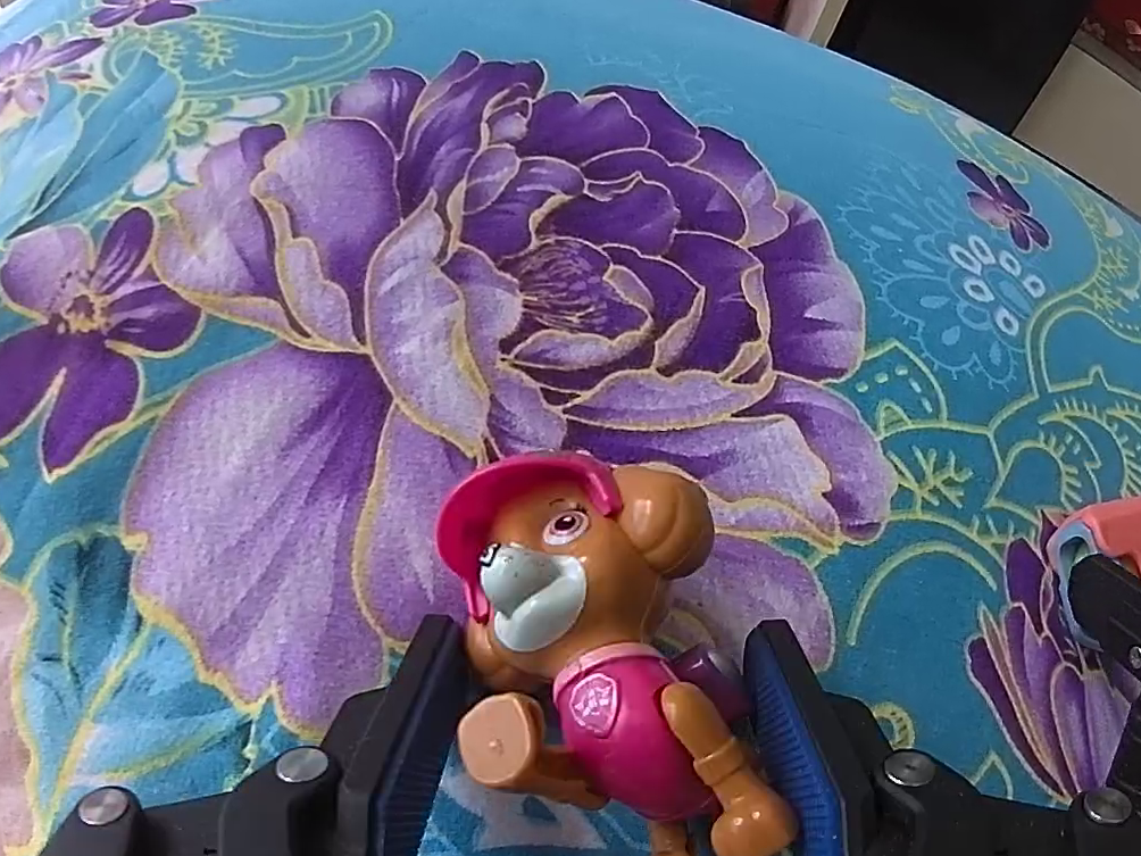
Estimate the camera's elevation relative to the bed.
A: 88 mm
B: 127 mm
B
